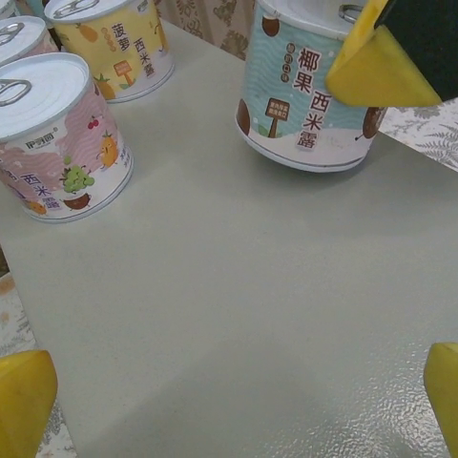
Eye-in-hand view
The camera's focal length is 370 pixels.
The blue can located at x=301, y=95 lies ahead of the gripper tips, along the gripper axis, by 9.6 centimetres.
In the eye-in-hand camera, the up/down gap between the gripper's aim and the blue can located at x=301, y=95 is 5.4 centimetres up.
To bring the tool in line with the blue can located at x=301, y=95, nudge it right.
